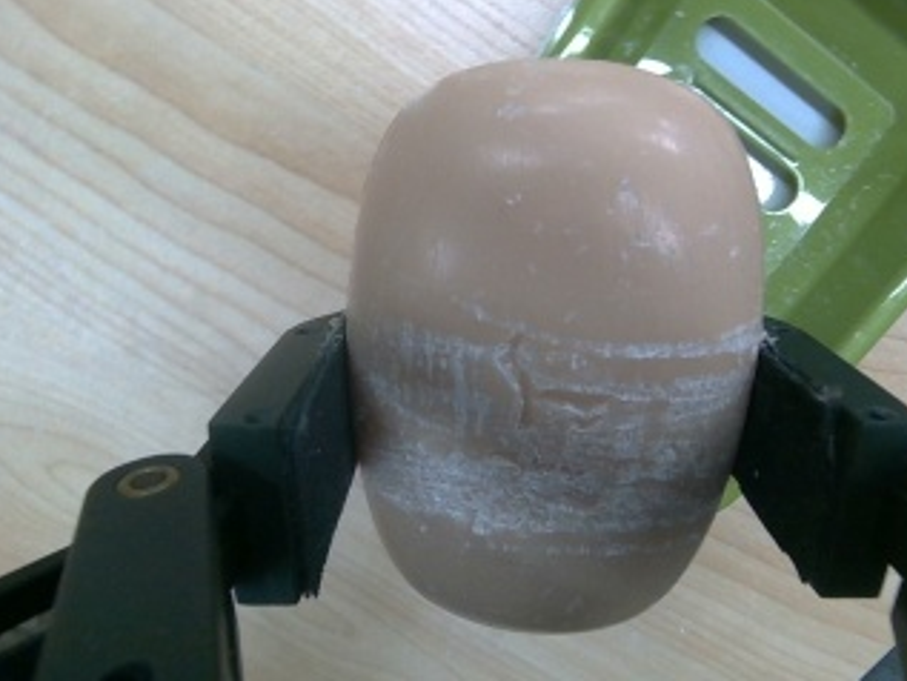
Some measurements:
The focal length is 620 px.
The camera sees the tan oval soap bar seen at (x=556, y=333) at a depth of 7.7 cm.
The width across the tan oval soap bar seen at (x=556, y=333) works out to 5.7 cm.
